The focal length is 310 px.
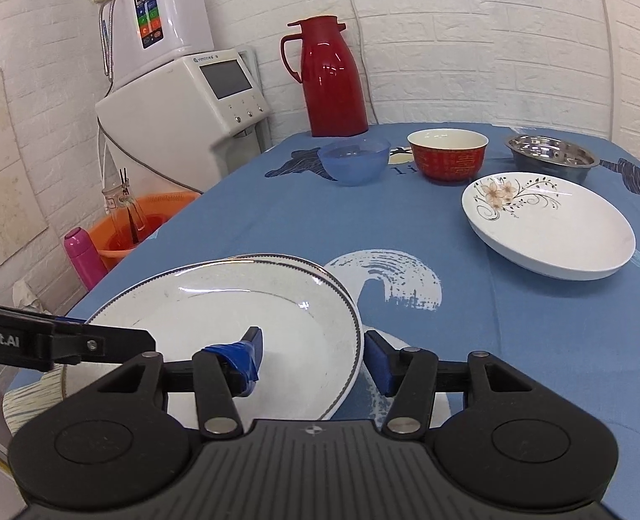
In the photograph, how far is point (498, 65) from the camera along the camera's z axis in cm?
55.2

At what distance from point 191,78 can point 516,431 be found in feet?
2.47

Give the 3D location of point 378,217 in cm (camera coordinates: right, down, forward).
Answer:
(6.3, -4.6, 33.0)

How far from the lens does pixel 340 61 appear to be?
1.976ft

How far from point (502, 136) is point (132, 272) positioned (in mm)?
704

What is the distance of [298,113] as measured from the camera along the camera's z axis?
31.37 inches

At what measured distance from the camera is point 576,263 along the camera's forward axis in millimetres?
206

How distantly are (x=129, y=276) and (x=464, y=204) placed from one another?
1.221 ft

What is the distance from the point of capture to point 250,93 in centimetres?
72.4

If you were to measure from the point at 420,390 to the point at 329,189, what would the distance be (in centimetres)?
37.0

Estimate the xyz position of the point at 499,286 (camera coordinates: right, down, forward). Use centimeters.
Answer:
(13.8, 2.1, 21.2)

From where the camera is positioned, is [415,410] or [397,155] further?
[397,155]

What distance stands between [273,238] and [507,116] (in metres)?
0.68

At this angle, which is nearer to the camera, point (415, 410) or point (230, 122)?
point (415, 410)

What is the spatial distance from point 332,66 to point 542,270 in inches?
24.54

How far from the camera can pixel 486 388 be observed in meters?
0.07

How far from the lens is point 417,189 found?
0.37 metres

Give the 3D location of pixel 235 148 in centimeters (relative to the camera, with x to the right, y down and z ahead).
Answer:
(-22.0, -29.3, 76.5)

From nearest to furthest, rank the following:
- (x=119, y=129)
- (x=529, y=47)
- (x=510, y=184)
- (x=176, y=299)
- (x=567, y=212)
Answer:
1. (x=176, y=299)
2. (x=567, y=212)
3. (x=510, y=184)
4. (x=529, y=47)
5. (x=119, y=129)

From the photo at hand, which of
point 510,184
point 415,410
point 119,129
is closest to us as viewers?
point 415,410

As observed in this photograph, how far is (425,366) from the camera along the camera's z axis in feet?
0.27

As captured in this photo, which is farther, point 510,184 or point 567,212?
point 510,184

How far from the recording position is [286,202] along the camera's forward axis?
405 mm
